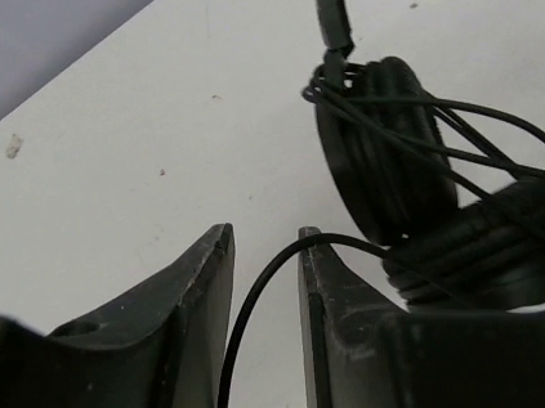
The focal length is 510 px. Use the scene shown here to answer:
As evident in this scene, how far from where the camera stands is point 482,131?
393mm

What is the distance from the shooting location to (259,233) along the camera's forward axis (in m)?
0.445

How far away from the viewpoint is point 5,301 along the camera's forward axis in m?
0.536

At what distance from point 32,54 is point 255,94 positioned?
28.6 centimetres

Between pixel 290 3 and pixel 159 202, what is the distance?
0.239 meters

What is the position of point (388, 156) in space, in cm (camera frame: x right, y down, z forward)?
(3.8, -1.6, 16.4)

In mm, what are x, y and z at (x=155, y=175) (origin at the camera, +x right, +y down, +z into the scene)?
(-116, -29, 506)

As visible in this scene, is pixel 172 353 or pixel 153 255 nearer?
pixel 172 353

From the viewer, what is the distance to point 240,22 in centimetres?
51.8

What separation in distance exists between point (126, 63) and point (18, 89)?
0.152 m

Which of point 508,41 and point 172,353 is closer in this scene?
point 172,353

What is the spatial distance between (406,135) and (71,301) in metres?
0.432

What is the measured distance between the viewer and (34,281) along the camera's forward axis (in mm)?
529

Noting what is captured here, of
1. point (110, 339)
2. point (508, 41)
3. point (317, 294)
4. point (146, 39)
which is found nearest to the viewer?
point (110, 339)

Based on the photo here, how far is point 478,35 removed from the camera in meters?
0.416

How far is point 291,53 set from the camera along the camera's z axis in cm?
48.4

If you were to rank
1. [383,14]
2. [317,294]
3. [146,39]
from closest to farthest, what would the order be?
[317,294]
[383,14]
[146,39]

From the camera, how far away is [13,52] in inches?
22.26

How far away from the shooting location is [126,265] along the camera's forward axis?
489 millimetres

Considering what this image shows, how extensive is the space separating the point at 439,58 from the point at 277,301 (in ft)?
0.813

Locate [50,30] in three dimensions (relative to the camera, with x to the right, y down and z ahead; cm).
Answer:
(-25.0, -19.6, 56.4)

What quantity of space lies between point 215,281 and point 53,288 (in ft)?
1.476

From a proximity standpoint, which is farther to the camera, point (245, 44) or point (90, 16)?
point (90, 16)
